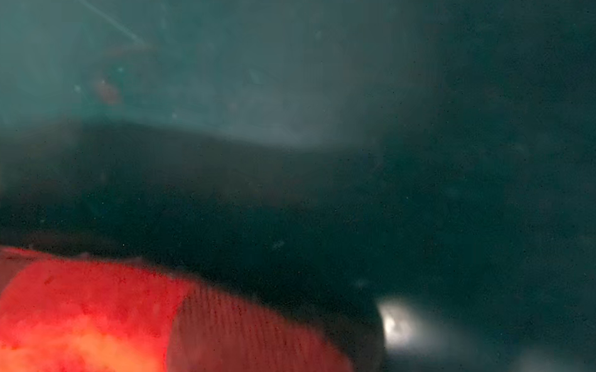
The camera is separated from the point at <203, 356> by 3.2 inches.
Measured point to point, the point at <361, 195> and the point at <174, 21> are 1.9 inches apart.
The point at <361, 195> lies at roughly 3.3 inches from the camera.
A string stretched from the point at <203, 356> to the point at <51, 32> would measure 3.1 inches.
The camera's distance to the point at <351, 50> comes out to 2.9 inches.
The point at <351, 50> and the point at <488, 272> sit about 1.7 inches from each other.
